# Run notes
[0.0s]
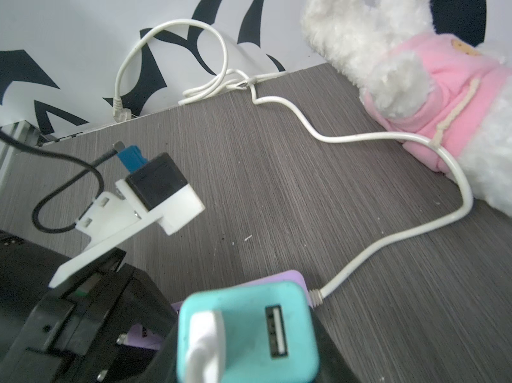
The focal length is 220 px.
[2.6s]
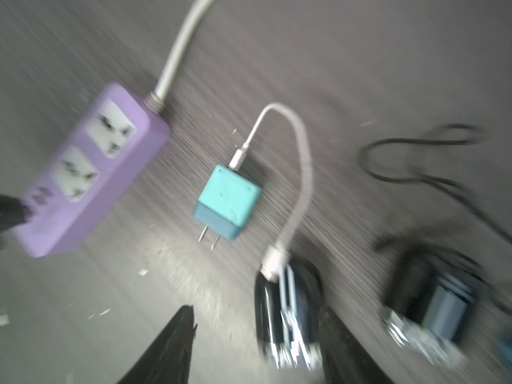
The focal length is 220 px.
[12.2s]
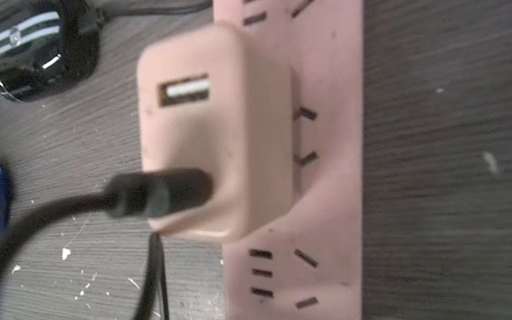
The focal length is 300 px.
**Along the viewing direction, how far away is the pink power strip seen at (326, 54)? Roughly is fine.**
0.09 m.

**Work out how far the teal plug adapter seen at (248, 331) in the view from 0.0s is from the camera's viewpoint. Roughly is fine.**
Maybe 0.06 m.

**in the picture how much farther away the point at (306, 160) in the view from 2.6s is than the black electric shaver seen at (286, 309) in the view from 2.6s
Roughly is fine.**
By about 0.03 m.

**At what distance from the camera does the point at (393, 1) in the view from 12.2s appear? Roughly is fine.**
The camera is 0.11 m from the point at (393, 1) in the view from 12.2s.

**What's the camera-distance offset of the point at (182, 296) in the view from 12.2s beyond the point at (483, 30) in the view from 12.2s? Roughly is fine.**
0.04 m behind.

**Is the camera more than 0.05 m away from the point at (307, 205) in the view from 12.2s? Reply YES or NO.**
YES

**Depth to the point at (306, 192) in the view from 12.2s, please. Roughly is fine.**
0.10 m, roughly.

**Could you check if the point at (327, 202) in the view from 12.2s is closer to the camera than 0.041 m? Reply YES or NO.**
NO

